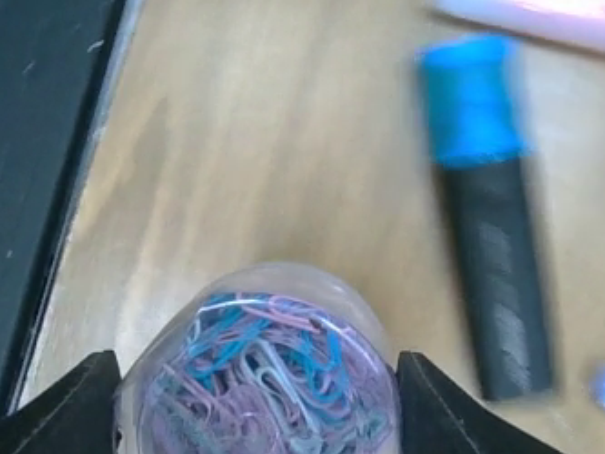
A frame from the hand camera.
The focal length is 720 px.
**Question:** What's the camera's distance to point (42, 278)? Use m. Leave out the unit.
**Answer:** 0.236

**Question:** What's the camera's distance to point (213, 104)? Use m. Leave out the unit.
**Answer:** 0.228

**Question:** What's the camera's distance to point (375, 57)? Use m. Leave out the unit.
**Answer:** 0.222

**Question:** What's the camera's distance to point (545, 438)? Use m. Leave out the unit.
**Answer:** 0.222

